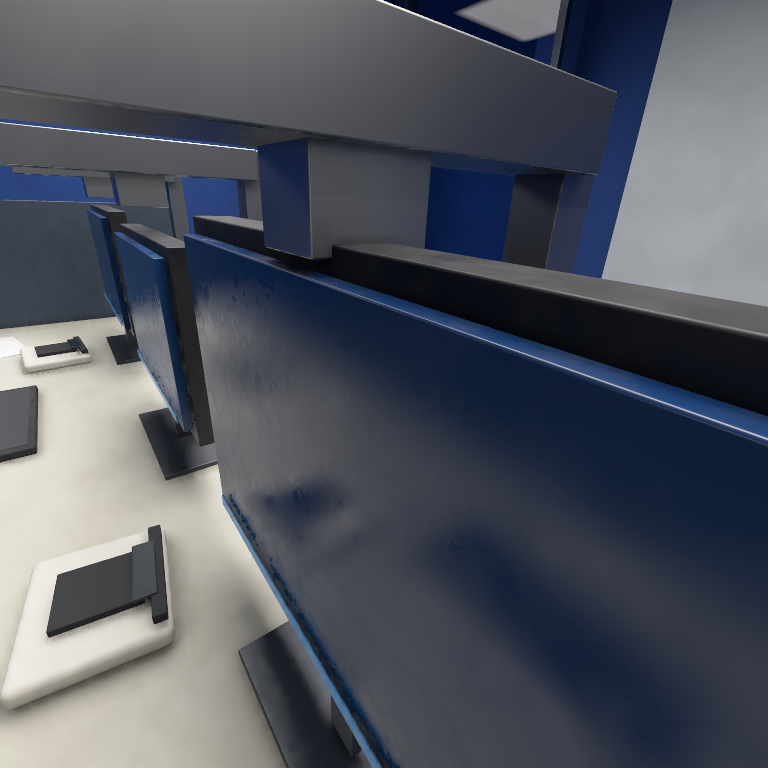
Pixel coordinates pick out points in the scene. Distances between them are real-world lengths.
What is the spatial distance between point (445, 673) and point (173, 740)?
482mm

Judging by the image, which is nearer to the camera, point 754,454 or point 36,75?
point 754,454

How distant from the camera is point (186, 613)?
655 mm

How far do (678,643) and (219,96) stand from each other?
286mm

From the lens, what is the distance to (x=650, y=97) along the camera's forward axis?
6.759ft

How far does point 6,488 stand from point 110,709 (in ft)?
2.101

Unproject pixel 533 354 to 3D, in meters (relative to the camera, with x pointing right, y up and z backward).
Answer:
(0.054, 0.011, -0.147)

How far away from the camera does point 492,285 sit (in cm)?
17.5

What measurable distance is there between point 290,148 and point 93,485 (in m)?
0.976

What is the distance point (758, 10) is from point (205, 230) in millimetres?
2560

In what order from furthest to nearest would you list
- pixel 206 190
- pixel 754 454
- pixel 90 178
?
1. pixel 206 190
2. pixel 90 178
3. pixel 754 454

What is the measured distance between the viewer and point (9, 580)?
27.40 inches

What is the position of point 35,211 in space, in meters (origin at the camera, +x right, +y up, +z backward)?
(-1.553, 0.769, -1.816)

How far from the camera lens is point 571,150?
1.216ft

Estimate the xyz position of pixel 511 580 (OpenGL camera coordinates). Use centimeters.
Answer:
(5.5, -8.5, -17.7)

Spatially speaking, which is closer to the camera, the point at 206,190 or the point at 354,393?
the point at 354,393

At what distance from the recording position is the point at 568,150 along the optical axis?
0.368 metres

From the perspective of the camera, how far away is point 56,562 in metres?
0.692

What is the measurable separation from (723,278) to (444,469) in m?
2.481

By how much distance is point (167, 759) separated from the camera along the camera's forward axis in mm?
486

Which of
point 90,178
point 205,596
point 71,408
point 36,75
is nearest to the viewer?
point 36,75

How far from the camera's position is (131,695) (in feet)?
1.790

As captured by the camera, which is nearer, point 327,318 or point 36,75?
point 36,75
